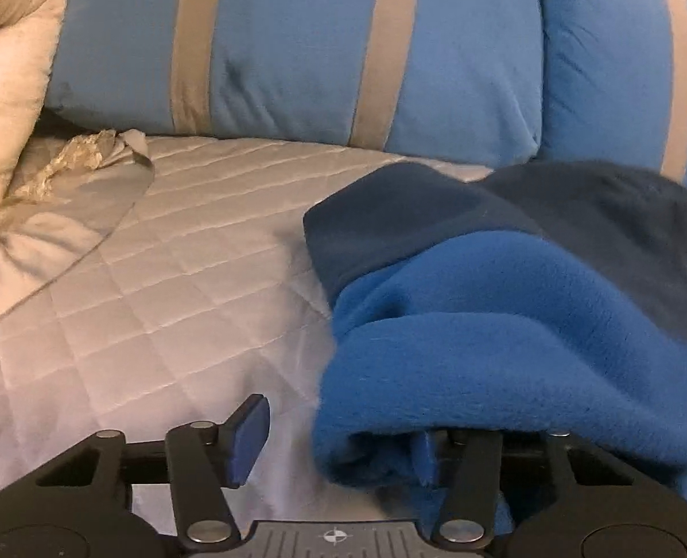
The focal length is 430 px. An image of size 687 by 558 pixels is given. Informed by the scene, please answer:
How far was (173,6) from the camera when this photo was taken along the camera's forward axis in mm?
344

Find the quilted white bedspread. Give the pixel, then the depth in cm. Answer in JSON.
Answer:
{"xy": [138, 315], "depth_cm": 22.5}

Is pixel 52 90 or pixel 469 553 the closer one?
pixel 469 553

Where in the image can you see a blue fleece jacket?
(539, 327)

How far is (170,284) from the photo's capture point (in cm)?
25.2

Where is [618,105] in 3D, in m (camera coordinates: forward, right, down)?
(0.395, 0.322, -0.211)

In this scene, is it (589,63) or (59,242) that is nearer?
(59,242)

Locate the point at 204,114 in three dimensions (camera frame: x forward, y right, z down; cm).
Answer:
(41.1, -14.5, -17.6)

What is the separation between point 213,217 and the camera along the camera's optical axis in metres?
0.323

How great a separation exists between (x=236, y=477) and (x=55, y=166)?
403 millimetres

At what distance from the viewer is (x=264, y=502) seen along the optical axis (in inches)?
5.73

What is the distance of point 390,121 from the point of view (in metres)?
0.422

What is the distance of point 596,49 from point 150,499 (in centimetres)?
56.8

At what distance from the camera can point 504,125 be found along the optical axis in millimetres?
417

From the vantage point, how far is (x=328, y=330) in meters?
0.231

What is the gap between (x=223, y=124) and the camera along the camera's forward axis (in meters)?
0.421

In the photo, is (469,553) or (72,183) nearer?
(469,553)

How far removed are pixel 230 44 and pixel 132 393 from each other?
34.6 cm

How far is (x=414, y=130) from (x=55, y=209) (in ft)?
1.167
